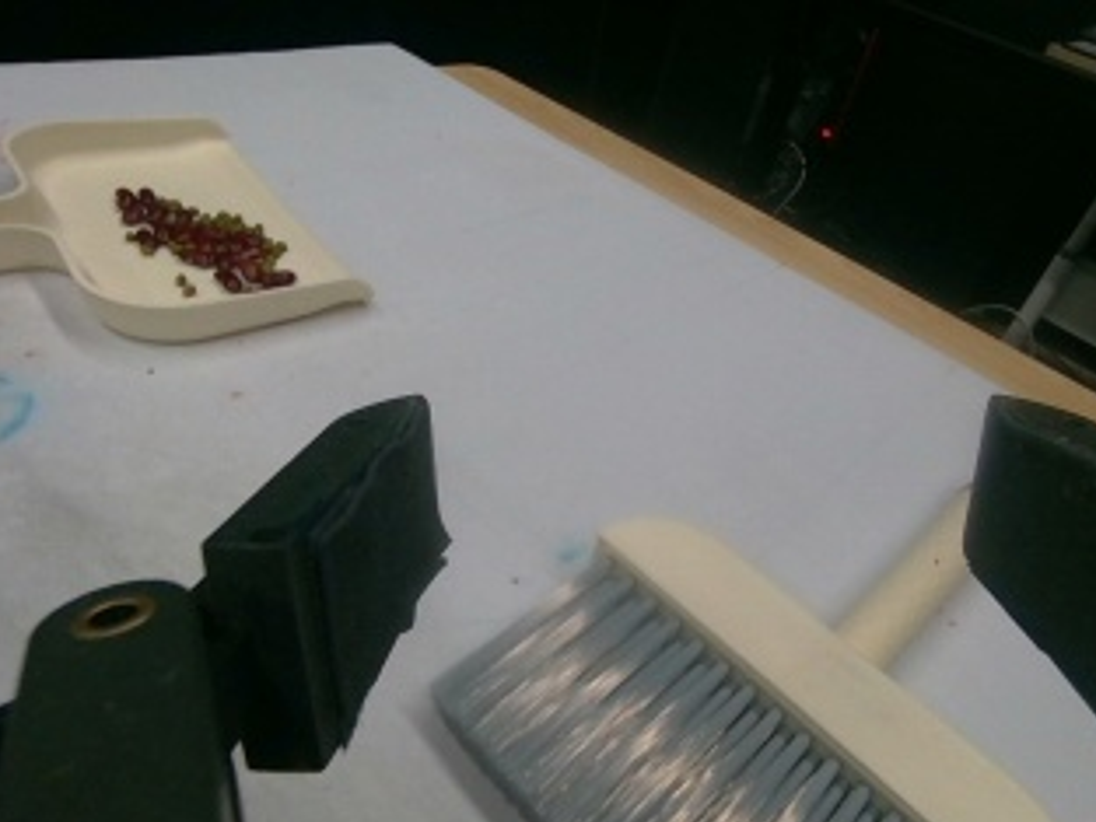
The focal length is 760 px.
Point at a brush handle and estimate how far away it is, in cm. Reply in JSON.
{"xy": [915, 585], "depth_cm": 25.5}
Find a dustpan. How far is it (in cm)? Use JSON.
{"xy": [40, 229], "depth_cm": 29.6}
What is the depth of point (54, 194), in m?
0.35
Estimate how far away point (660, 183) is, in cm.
56.6
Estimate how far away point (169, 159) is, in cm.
39.8
